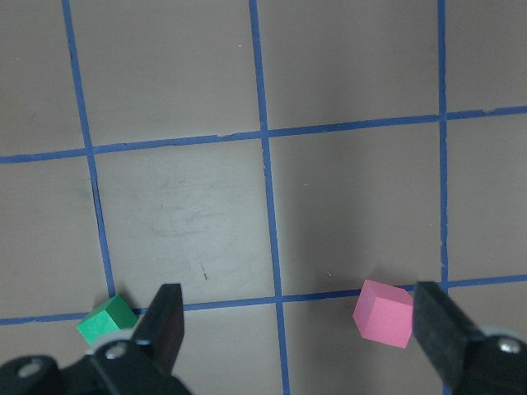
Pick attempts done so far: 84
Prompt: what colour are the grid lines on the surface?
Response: Dark blue

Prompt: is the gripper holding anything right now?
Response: No, the jaws are open and nothing is gripped between them.

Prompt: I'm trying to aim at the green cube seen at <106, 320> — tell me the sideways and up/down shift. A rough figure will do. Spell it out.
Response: left two hundred thirty-six millimetres, then down one hundred ninety-six millimetres

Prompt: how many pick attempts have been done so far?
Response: 84 pick attempts

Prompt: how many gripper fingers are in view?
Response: Two

